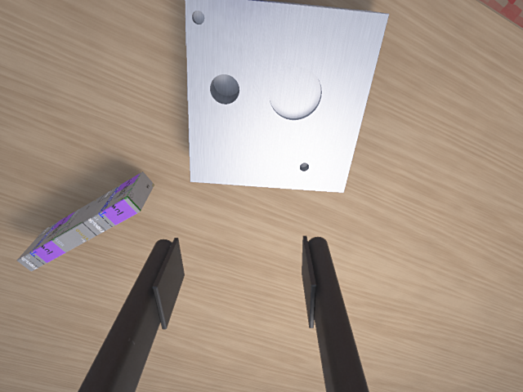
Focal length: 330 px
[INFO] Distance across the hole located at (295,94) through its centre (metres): 0.049
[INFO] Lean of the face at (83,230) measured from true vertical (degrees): 90
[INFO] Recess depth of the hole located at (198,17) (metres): 0.008
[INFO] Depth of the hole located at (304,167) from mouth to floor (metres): 0.010
